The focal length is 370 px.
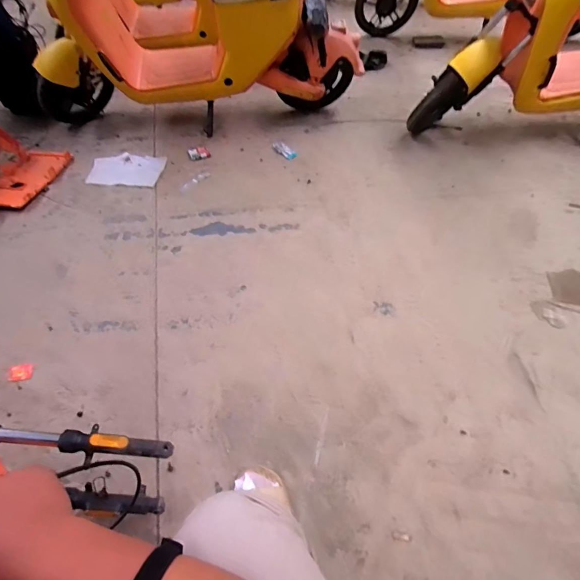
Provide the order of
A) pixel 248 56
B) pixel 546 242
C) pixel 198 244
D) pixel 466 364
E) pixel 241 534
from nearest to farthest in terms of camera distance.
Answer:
pixel 241 534 < pixel 466 364 < pixel 198 244 < pixel 546 242 < pixel 248 56

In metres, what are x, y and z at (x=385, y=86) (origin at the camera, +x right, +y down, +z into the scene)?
(0.549, -1.215, 2.330)

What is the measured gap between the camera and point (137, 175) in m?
1.564

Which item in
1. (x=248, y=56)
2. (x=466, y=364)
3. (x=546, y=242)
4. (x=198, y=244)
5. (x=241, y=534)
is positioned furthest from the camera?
(x=248, y=56)

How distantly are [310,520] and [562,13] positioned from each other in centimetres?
183.0

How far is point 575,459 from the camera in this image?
0.926m

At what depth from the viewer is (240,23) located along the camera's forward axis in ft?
4.936

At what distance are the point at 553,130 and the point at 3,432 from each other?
2.480m

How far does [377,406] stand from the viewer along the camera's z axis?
0.994 m

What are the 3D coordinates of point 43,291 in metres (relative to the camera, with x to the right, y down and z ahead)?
(-0.774, 0.003, 1.069)

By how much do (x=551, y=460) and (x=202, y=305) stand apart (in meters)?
0.984

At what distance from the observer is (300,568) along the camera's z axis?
344mm

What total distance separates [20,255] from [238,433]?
93.2cm

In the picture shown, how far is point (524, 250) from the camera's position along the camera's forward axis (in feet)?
4.634

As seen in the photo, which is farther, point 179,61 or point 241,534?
point 179,61

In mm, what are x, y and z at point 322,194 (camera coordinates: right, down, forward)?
(121, -389, 1547)

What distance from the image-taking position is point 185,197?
4.817ft

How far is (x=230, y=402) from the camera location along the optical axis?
967mm

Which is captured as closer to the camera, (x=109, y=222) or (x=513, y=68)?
(x=109, y=222)

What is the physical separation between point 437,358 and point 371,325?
0.200m

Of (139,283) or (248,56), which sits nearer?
(139,283)

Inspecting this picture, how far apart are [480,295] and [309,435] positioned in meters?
0.732

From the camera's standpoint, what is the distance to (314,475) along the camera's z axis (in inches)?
34.19
